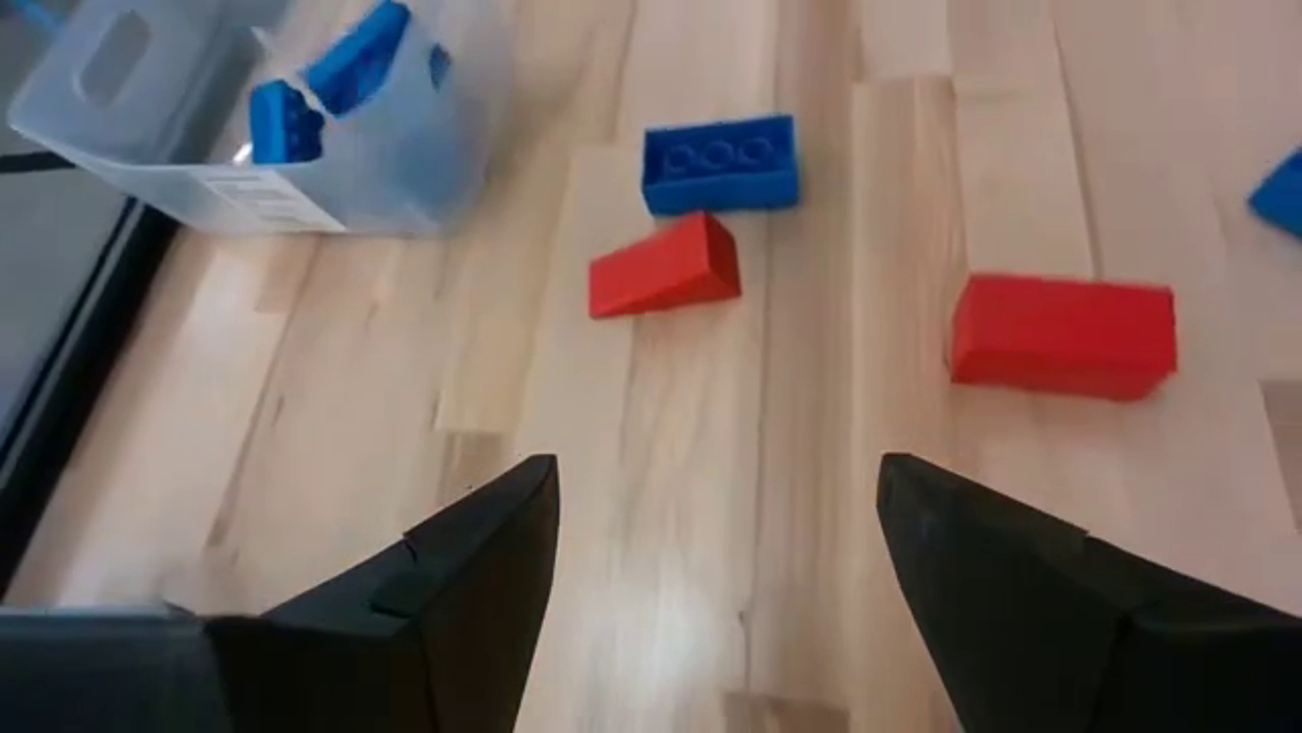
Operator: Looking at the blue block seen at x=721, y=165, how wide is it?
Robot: Roughly 3.7 centimeters.
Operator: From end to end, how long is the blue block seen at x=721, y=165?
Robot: It's 6.4 centimeters long.
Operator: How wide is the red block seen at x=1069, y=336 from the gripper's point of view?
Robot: Roughly 3.7 centimeters.
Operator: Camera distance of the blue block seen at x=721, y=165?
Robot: About 27.2 centimeters from the camera.
